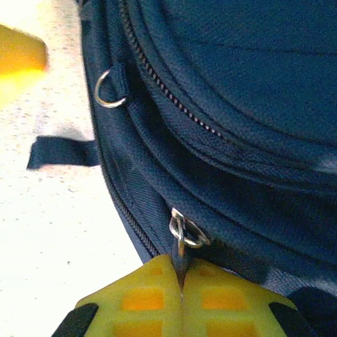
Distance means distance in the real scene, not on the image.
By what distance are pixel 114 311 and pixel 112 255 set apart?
6.47 inches

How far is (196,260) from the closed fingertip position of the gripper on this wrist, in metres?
0.01

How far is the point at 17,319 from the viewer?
226mm

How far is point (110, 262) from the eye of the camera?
217 millimetres

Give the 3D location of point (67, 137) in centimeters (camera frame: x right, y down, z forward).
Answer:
(-9.3, -2.8, 25.6)

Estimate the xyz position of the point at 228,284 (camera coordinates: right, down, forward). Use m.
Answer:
(0.016, 0.031, 0.071)

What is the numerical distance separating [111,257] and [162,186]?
5.42 inches

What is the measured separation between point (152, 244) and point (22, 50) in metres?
0.10

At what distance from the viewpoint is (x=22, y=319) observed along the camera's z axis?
0.738ft

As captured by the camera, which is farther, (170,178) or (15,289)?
(15,289)

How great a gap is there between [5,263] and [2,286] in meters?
0.02

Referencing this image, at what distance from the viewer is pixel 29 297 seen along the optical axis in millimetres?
228

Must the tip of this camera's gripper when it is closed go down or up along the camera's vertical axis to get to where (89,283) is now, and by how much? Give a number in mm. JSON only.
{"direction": "down", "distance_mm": 55}

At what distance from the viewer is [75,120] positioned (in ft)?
0.85

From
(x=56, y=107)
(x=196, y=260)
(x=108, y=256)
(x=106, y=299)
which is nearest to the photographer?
(x=106, y=299)

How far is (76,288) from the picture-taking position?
0.22m

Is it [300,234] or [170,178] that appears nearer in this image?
[300,234]

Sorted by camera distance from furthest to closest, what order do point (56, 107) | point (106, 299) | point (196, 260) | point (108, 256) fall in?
point (56, 107) > point (108, 256) > point (196, 260) > point (106, 299)

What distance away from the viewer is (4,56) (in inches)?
4.65

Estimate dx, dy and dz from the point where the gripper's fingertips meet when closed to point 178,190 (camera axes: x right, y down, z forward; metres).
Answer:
(-0.001, -0.028, 0.007)

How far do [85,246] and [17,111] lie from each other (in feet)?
0.52

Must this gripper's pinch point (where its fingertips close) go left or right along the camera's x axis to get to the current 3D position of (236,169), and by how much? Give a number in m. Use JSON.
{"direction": "right", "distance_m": 0.019}

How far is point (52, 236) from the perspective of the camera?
0.775ft

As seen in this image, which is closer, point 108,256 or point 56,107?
point 108,256

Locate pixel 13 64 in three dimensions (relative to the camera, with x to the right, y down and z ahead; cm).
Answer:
(-6.6, -4.5, 11.9)

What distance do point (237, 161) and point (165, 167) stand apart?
2.8cm

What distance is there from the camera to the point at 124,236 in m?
0.22
